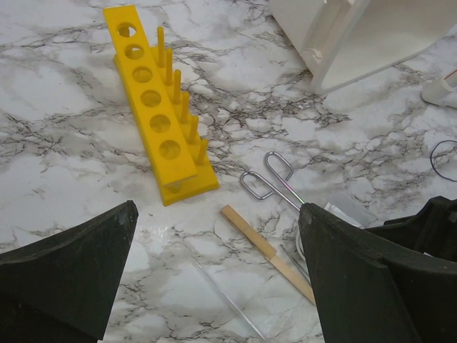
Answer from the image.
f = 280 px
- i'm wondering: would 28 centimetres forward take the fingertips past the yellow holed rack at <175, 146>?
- Yes
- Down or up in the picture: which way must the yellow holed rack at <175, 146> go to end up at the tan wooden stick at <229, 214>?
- Down
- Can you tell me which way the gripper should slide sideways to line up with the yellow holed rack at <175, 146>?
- Left
